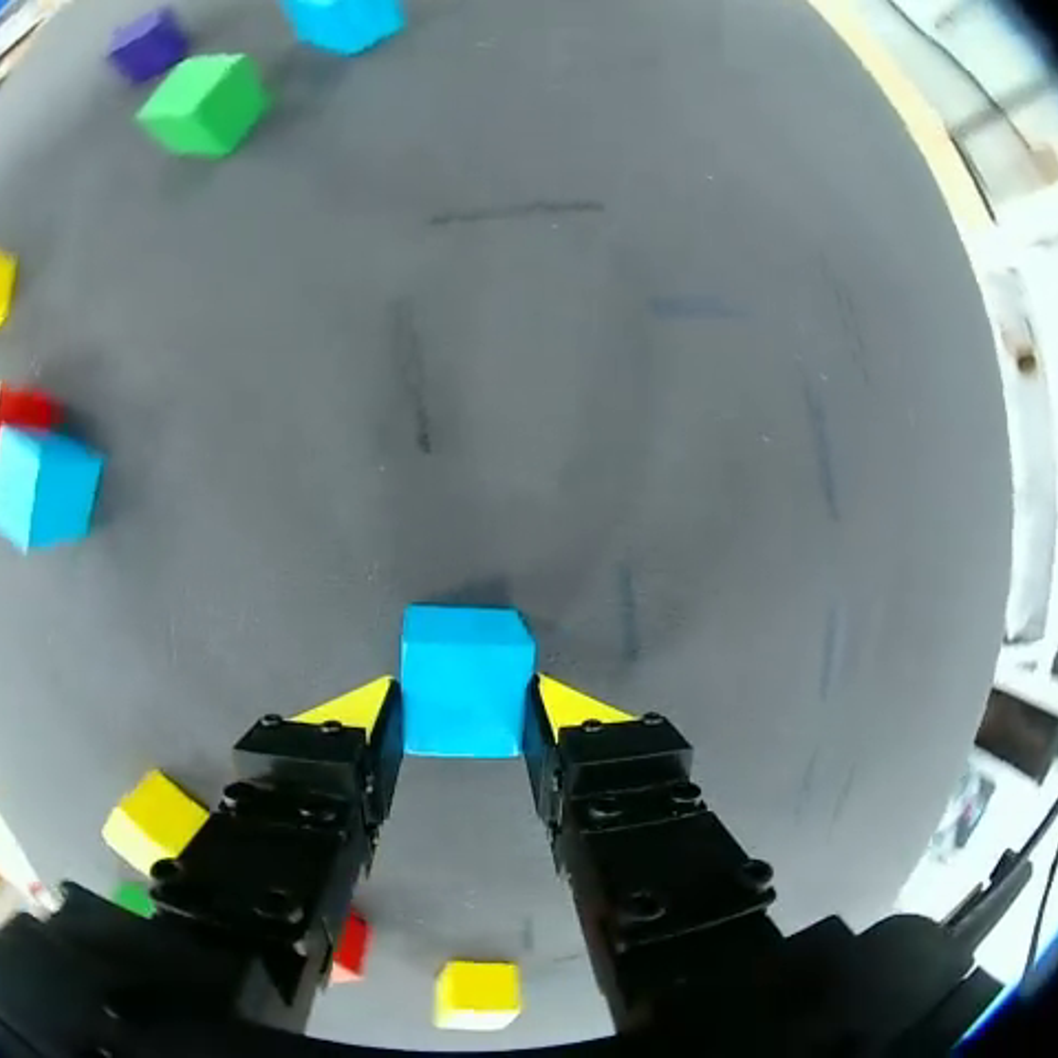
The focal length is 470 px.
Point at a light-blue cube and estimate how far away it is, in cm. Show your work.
Position in the image: (468, 660)
Endpoints: (402, 681), (530, 681)
Span in the image = 530 - 402 = 128 px
Real span: about 2.8 cm
Depth = focal length * real span / span in the image = 470 * 2.8 / 128 = 10.3 cm
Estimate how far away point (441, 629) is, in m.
0.101
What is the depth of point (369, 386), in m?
0.118
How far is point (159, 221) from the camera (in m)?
0.110
